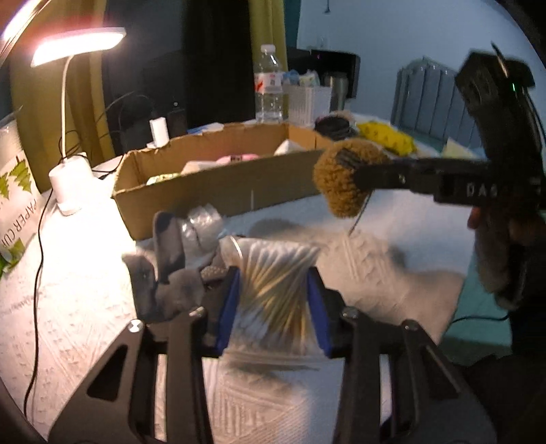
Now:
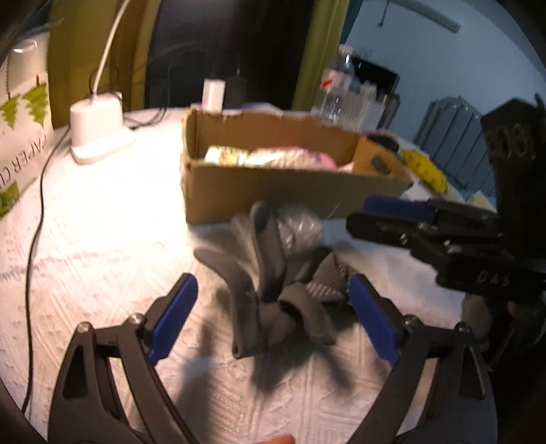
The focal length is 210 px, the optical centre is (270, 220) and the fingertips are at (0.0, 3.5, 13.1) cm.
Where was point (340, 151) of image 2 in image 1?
[271, 145]
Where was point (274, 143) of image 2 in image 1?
[205, 158]
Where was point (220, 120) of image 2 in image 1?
[153, 153]
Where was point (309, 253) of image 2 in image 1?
[216, 242]
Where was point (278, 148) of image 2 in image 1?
[210, 161]
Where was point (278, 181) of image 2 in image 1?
[184, 187]
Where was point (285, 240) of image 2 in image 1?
[185, 234]
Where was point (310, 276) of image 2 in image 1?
[210, 261]
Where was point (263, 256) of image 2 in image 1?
[161, 248]
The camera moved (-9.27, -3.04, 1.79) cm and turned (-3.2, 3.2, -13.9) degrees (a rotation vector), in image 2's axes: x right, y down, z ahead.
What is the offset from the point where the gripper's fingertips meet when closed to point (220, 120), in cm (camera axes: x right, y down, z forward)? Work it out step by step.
Same point in image 1: (153, 153)
Lens distortion: too large to triangulate
Estimated depth ≈ 22.3 cm
Right of the camera ≈ -6.0 cm
Down from the camera ≈ -11.9 cm
Offset = (right, down, depth) − fingertips = (-6.0, -11.9, 22.3) − (0.0, 3.5, 13.1) = (-6.0, -15.4, 9.2) cm
Between the fingers? no
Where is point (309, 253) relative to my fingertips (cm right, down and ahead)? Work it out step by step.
Same point in image 1: (216, 242)
Lens distortion: small
Without the rotation = (216, 242) rotated by (3.2, -3.2, 13.9) degrees = (201, 215)
Shift in x = 201 − 309 = -108 px
Pixels from centre = 201 − 270 = -69 px
Depth = (focal length × move right − pixels from centre × move ahead) ÷ shift = (210 × (-9.27) − (-69) × 1.79) ÷ (-108) = (-1946.7 − (-123.51)) ÷ (-108) = -1823.19 ÷ (-108) = 16.9 cm
Right of the camera = (x − centre x) × depth ÷ focal length = (309 − 270) × 16.9 ÷ 210 = 3.1 cm
Down from the camera = (y − centre y) × depth ÷ focal length = (253 − 220) × 16.9 ÷ 210 = 2.7 cm
Offset = (right, down, depth) − fingertips = (3.1, 2.7, 16.9) − (0.0, 3.5, 13.1) = (3.1, -0.8, 3.8) cm
Between the fingers? no
